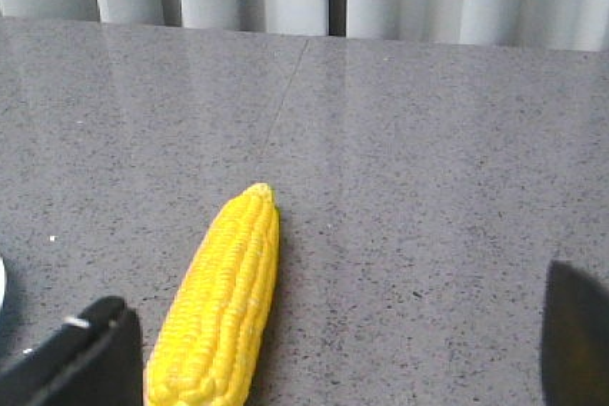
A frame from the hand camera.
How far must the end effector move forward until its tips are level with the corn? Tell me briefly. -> Roughly 15.6 cm ahead of the tips.
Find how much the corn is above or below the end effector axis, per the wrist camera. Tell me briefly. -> 12.3 cm down relative to the gripper axis.
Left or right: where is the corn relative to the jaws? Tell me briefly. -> left
